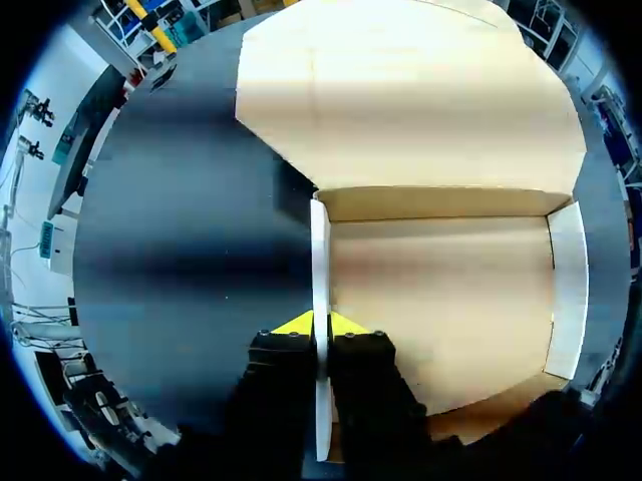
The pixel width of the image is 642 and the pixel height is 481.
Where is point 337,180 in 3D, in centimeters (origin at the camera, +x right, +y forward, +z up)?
(0.9, 13.0, 3.4)

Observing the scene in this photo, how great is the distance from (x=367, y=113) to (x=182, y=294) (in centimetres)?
19.6

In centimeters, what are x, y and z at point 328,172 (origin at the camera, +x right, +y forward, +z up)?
(0.4, 13.2, 4.0)

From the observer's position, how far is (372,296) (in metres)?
0.113

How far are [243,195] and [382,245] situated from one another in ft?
0.319

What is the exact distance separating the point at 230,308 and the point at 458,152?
0.191m

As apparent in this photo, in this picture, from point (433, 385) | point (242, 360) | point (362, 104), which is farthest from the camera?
point (362, 104)

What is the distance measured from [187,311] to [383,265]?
0.142 metres

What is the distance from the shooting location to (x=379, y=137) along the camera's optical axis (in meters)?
0.132

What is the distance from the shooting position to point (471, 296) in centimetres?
10.2

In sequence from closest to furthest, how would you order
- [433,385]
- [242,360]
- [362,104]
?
[433,385] → [242,360] → [362,104]

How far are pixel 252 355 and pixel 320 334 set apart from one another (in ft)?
0.119

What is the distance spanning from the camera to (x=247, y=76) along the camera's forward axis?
17.2cm

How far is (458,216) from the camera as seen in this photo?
109 mm

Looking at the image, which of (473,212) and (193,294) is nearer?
(473,212)

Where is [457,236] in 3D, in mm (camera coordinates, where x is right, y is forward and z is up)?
(82, 110, -1)

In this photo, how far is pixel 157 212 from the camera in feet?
0.498

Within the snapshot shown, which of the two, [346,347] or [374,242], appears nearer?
[346,347]

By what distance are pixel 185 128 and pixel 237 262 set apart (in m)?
0.165

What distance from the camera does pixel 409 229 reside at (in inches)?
4.56

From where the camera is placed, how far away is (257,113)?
0.154m

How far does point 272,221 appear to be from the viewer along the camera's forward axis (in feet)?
0.429

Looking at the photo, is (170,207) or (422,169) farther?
(170,207)
